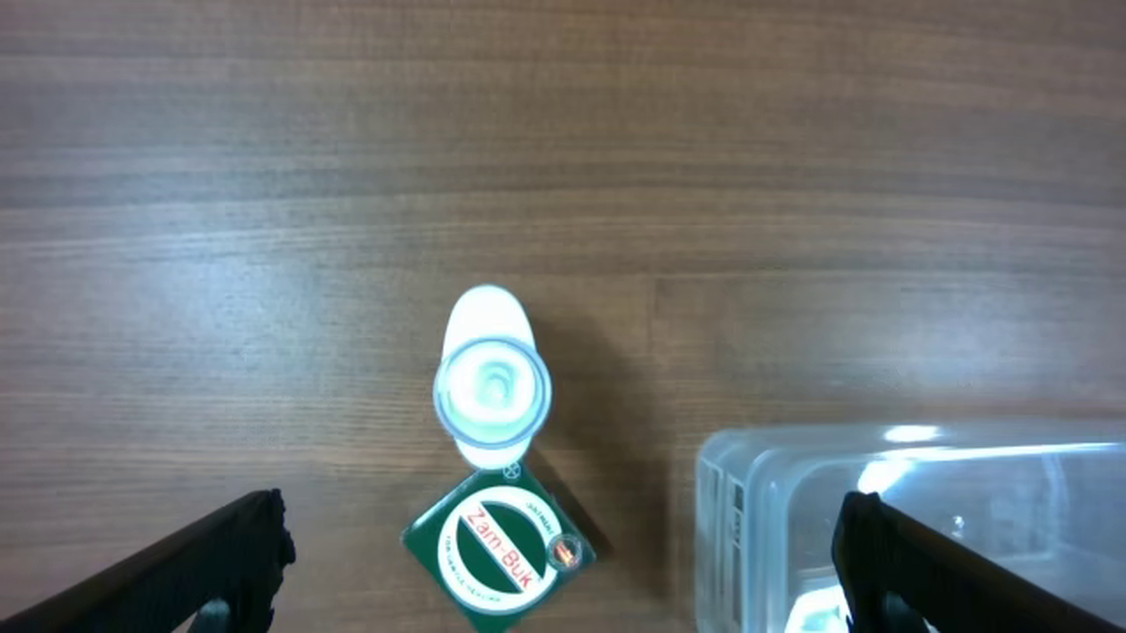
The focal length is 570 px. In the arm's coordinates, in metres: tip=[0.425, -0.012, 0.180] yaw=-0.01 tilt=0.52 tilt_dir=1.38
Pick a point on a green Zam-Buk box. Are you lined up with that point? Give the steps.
Green Zam-Buk box: pixel (495, 542)
Where the gripper would land: (534, 444)
Gap right in the picture ≈ -0.011 m
Gap up in the picture ≈ -0.059 m
Picture right, in the arm's axes = (cos(yaw), sin(yaw)) = (cos(-0.01), sin(-0.01)) = (1.000, -0.010)
Picture up, in the arm's axes = (-sin(yaw), cos(yaw)) = (0.010, 1.000)
Move = gap right * picture right + gap up * picture up = -0.011 * (1.000, -0.010) + (-0.059) * (0.010, 1.000) = (-0.012, -0.059) m
Goal = tip + move = (0.425, -0.012) + (-0.012, -0.059) = (0.413, -0.071) m
Length of the move = sqrt((-0.012)^2 + (-0.059)^2) = 0.060 m
Lined up (within 0.02 m)? 0.060 >= 0.02, so no
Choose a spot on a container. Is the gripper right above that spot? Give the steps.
Container: pixel (1014, 482)
Where the gripper would land: (534, 444)
Gap right in the picture ≈ 0.273 m
Gap up in the picture ≈ -0.042 m
Picture right, in the arm's axes = (cos(yaw), sin(yaw)) = (cos(-0.01), sin(-0.01)) = (1.000, -0.010)
Picture up, in the arm's axes = (-sin(yaw), cos(yaw)) = (0.010, 1.000)
Move = gap right * picture right + gap up * picture up = 0.273 * (1.000, -0.010) + (-0.042) * (0.010, 1.000) = (0.273, -0.045) m
Goal = tip + move = (0.425, -0.012) + (0.273, -0.045) = (0.698, -0.057) m
Length of the move = sqrt(0.273^2 + (-0.045)^2) = 0.277 m
Lined up (within 0.02 m)? 0.277 >= 0.02, so no
